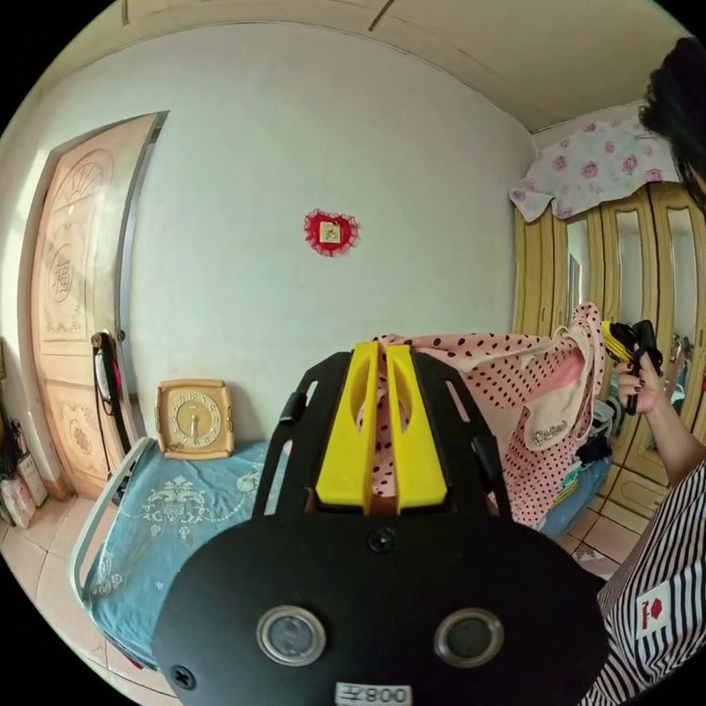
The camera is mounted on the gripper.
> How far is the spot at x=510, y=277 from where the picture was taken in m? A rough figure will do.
1.7 metres
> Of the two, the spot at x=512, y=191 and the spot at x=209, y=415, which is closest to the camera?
the spot at x=209, y=415
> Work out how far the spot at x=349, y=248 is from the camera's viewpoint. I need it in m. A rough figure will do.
1.3 metres
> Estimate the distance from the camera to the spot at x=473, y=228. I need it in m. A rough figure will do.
1.5 metres
